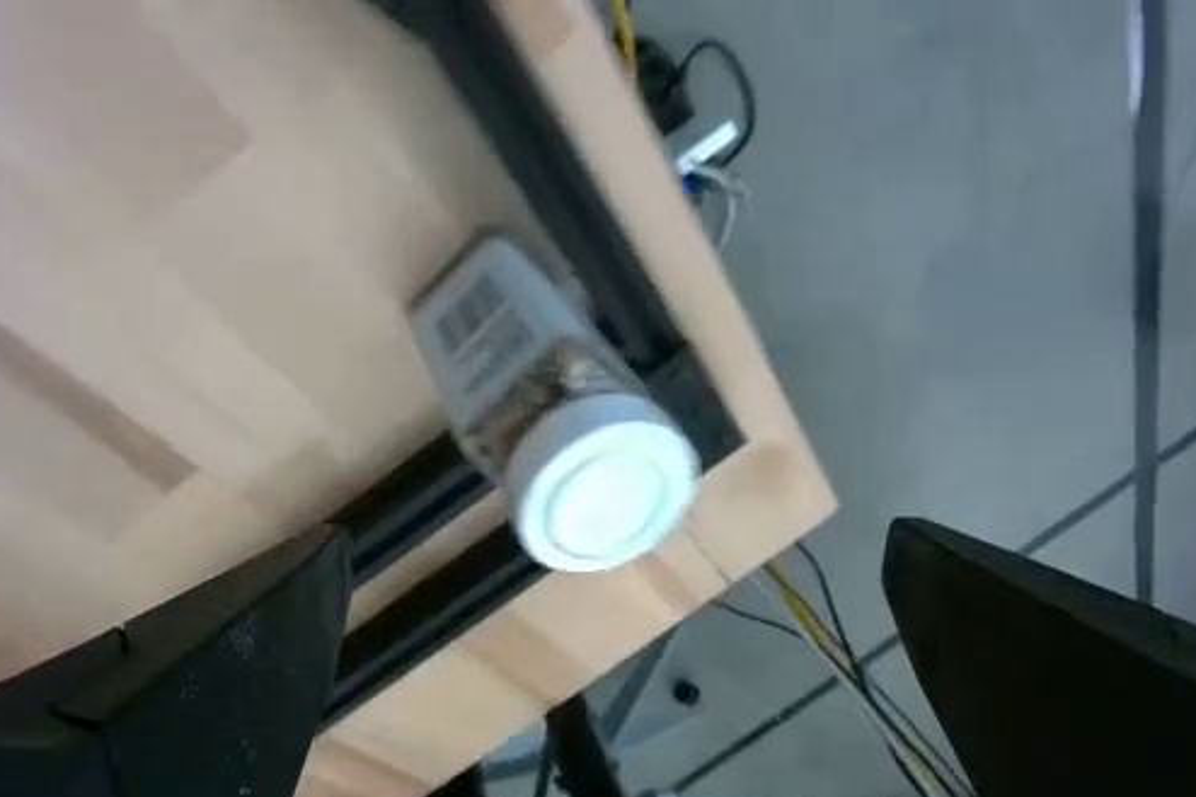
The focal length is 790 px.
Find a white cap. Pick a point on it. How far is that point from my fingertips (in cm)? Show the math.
Where the fingertips would meet: pixel (640, 566), depth ~ 10.9 cm
White cap: pixel (611, 495), depth ~ 18.6 cm
Ahead = object depth - fingertip depth = 18.6 - 10.9 = 7.7 cm
Right of the fingertips ~ 0.1 cm
Down from the fingertips ~ -0.4 cm
Distance = sqrt(ahead**2 + right**2 + down**2) = sqrt(7.7**2 + 0.1**2 + (-0.4)**2) = 7.7 cm
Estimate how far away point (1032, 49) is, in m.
1.330
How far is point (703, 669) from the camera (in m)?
2.055
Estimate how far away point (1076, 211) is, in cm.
158.7
